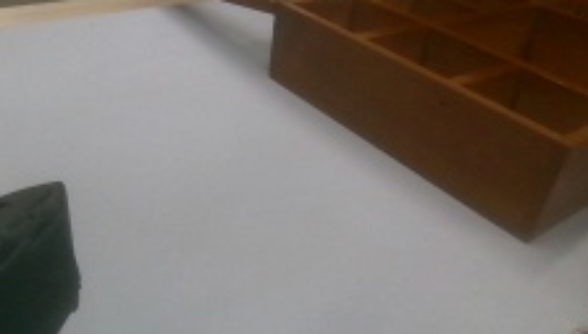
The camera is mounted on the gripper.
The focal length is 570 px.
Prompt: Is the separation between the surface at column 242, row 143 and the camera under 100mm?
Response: nope

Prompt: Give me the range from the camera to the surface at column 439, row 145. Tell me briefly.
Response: Maybe 281mm.

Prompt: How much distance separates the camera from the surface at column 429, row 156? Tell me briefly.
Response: Depth: 287mm.

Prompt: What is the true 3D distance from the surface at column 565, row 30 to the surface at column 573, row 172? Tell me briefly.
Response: About 202mm apart.

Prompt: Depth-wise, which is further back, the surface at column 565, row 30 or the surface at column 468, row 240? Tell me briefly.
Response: That's the surface at column 565, row 30.

